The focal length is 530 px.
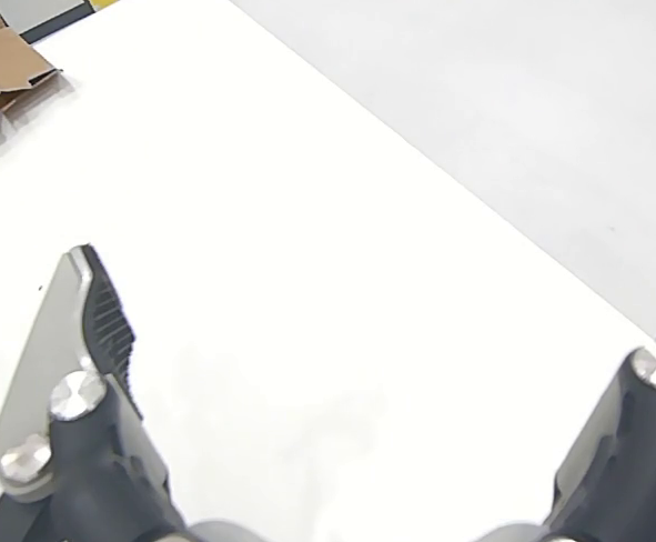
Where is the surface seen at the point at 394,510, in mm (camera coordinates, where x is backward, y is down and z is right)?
(-324, 139, 39)

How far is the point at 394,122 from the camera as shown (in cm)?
133.1

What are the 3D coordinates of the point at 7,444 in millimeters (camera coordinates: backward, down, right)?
(-88, 26, -48)

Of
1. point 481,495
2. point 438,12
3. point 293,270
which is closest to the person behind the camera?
point 481,495

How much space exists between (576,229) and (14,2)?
144.1cm

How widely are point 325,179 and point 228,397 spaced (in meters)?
0.19

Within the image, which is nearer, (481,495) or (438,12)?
(481,495)

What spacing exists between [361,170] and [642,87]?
1.15 m

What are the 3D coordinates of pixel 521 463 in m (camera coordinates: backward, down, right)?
(-0.317, 0.114, 0.115)

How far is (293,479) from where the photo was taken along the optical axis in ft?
1.15

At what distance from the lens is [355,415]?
14.08 inches

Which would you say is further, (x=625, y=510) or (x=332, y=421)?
(x=332, y=421)

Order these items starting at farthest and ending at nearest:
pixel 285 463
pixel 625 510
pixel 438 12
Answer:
pixel 438 12
pixel 285 463
pixel 625 510

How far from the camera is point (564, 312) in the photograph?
1.153 feet

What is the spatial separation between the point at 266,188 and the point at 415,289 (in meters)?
0.17

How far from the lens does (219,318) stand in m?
0.42

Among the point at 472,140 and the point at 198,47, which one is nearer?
the point at 198,47

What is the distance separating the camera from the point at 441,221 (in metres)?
0.41

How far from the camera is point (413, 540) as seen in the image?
315 millimetres

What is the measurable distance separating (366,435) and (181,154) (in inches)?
12.41

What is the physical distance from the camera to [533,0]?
58.22 inches

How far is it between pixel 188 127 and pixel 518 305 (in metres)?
0.36

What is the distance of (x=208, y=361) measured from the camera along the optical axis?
0.40 metres
